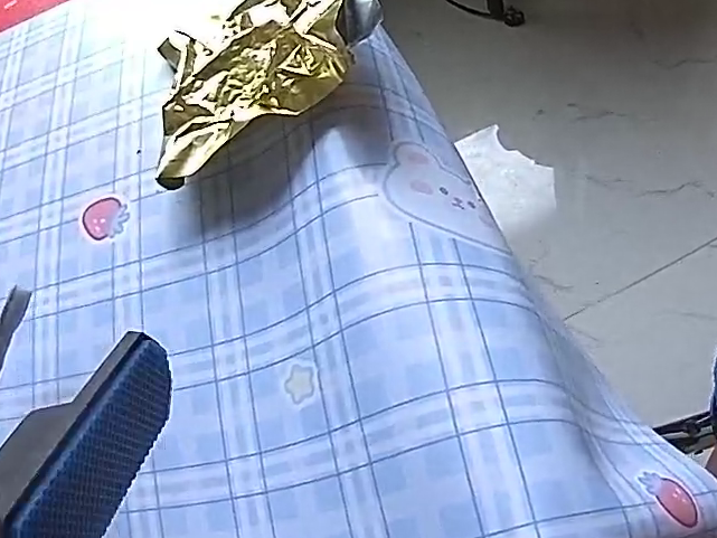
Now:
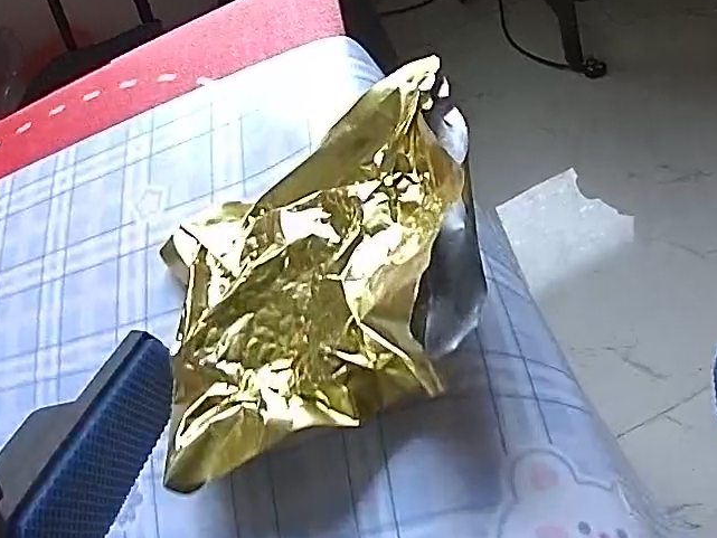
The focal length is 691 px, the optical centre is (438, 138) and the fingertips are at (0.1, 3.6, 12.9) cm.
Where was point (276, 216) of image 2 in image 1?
[246, 14]
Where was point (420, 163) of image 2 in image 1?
out of view
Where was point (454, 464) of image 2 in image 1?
[358, 140]
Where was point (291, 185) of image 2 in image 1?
out of view
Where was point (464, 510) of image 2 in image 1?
[364, 166]
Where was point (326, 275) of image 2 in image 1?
[280, 37]
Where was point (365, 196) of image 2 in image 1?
out of view
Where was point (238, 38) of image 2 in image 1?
out of view
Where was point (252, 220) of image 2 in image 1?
[229, 21]
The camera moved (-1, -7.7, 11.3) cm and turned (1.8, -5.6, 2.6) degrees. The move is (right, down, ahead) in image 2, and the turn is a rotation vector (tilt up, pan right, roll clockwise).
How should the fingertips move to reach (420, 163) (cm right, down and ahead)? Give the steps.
In image 1: out of view, so can't triangulate
Depth by eye ≈ 19.5 cm
Right of the camera = (x − centre x) × depth / focal length = (420 − 438) × 19.5 / 691 = -0.5 cm
Down from the camera = (y − centre y) × depth / focal length = (163 − 138) × 19.5 / 691 = 0.7 cm
From the fingertips = (right, down, depth) − fingertips = (-0.5, 0.7, 19.5) − (0.1, 3.6, 12.9) = (-0.6, -2.9, 6.6) cm
Between the fingers? no
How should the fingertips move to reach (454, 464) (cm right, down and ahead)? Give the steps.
In image 1: (358, 140)
Lens distortion: too large to triangulate
Depth by eye ≈ 17.4 cm
Right of the camera ≈ 0.5 cm
Down from the camera ≈ 8.9 cm
From the fingertips = (right, down, depth) − fingertips = (0.5, 8.9, 17.4) − (0.1, 3.6, 12.9) = (0.4, 5.3, 4.5) cm
Between the fingers? no
